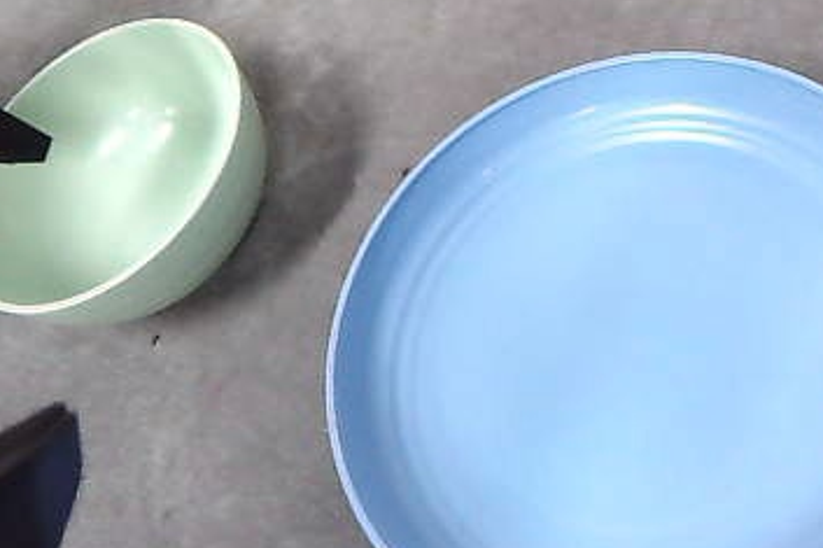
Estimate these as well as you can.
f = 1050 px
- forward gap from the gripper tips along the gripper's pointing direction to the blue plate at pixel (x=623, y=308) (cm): 20.3
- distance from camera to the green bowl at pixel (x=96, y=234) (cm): 46.4
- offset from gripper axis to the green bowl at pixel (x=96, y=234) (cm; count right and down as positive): -16.2, +11.7
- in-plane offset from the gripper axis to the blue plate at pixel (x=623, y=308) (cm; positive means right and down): +5.2, +9.1
